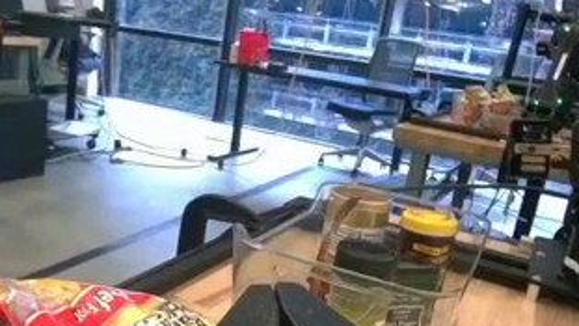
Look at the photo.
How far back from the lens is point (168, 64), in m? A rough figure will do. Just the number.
5.7
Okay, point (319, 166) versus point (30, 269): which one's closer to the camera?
point (30, 269)
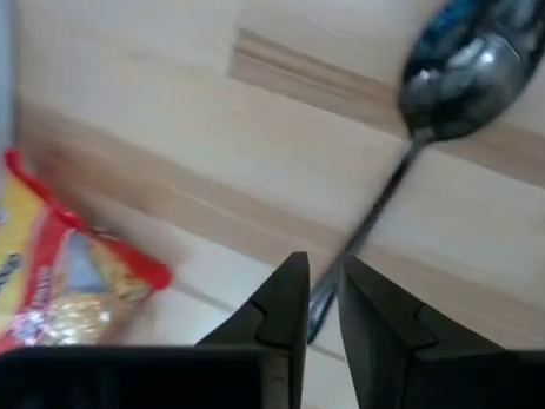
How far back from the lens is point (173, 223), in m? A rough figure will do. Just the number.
0.2
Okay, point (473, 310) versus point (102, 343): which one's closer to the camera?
point (473, 310)
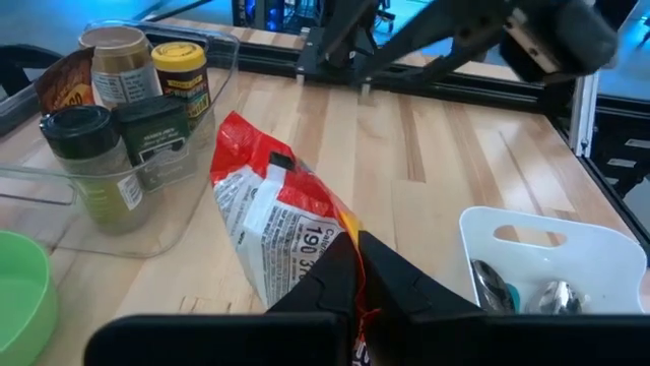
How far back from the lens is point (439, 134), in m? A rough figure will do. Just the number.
0.5
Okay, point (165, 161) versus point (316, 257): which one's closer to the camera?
point (316, 257)
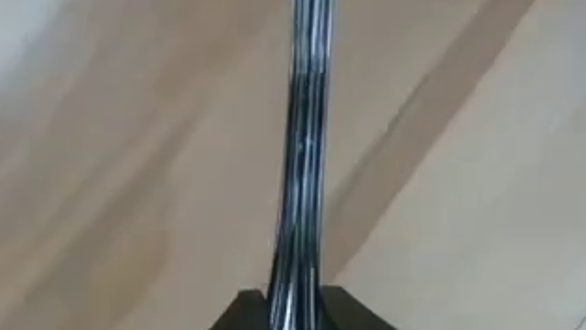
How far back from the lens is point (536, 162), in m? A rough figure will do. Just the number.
0.2
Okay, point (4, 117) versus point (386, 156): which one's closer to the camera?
point (4, 117)
